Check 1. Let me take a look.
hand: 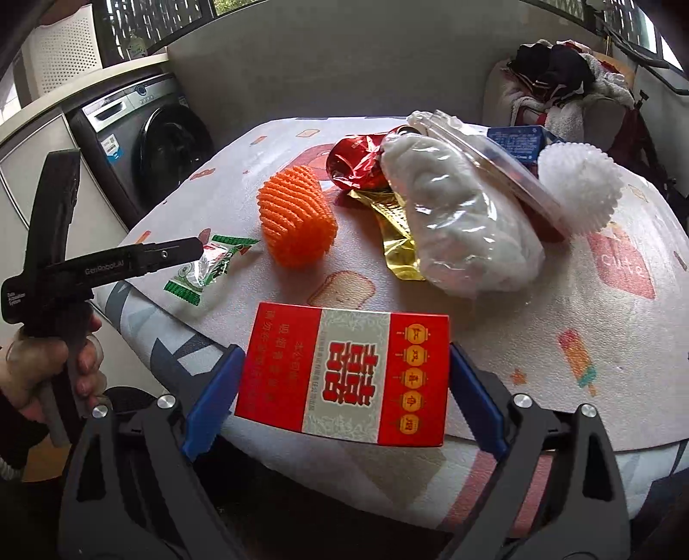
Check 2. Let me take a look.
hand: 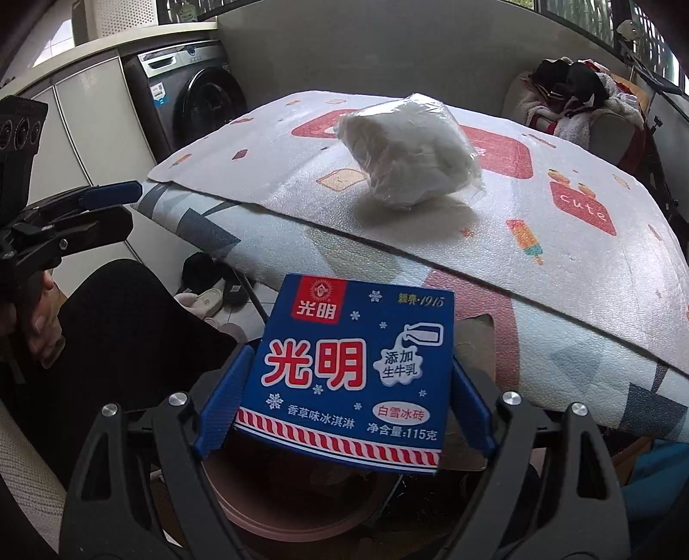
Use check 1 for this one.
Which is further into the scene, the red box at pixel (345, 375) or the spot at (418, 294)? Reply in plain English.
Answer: It would be the spot at (418, 294).
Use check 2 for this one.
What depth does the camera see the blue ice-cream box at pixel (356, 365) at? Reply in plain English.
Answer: 0.099m or so.
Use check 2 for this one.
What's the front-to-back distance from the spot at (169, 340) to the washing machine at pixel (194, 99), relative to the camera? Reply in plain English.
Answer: About 0.434m.
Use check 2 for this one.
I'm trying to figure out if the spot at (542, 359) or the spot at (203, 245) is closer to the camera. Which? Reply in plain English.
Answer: The spot at (542, 359) sits closer.
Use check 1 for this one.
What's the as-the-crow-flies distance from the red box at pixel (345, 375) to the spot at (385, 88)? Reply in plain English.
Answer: Looks like 1.205m.
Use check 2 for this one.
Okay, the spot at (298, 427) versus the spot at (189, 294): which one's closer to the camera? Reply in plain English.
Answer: I'd say the spot at (298, 427).
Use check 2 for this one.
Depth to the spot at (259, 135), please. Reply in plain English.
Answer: Close to 0.406m.
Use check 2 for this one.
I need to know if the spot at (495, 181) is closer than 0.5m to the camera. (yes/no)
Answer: yes
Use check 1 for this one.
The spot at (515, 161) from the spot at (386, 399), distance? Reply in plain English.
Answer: The distance is about 0.156m.
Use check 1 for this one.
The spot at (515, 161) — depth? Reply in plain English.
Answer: 0.131m.
